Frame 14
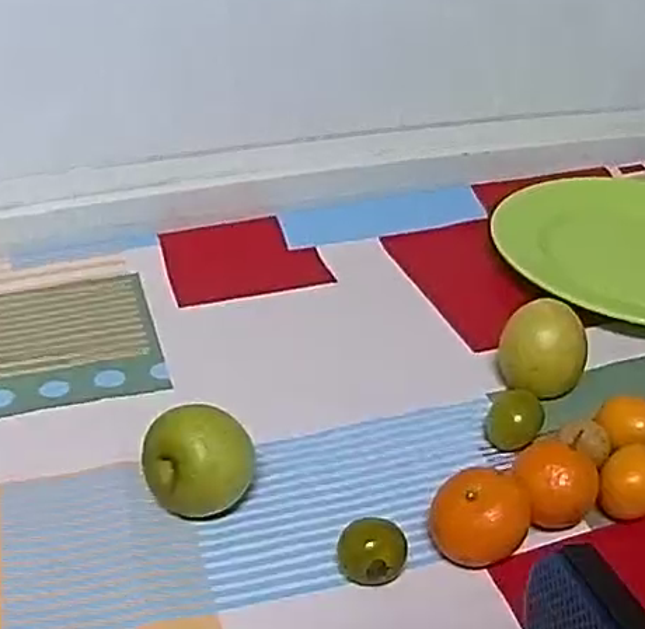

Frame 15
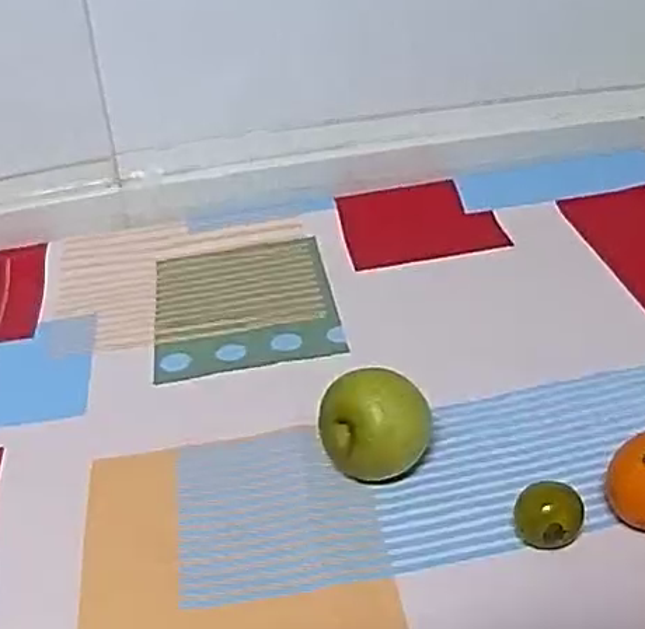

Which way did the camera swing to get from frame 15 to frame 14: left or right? Right.
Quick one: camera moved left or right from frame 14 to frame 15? Left.
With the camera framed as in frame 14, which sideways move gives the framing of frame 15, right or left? Left.
